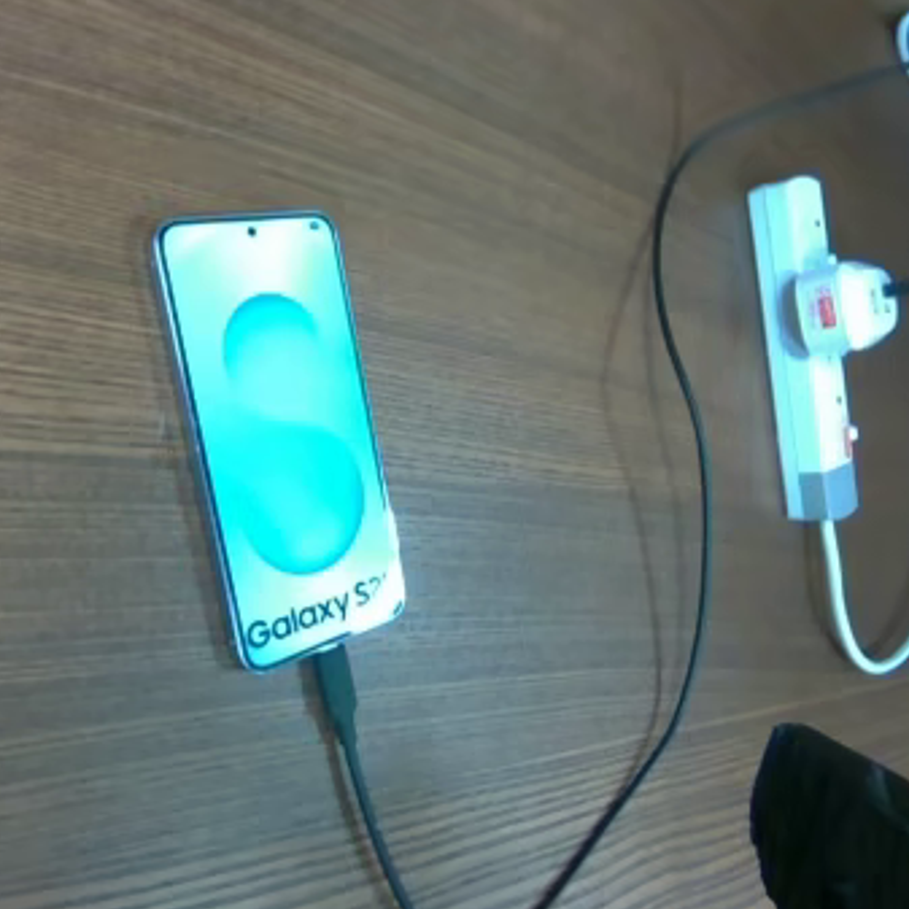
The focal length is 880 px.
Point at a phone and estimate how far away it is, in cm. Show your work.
Pixel: (252, 265)
Opposite edges: (239, 217), (326, 645)
Size in pixels = sqrt((326 - 239)^2 + (645 - 217)^2) = 437 px
True size: about 14.4 cm
Depth = focal length * true size / size in pixels = 880 * 14.4 / 437 = 29.0 cm
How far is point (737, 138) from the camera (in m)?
0.513
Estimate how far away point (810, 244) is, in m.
0.503
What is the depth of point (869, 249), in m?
0.632
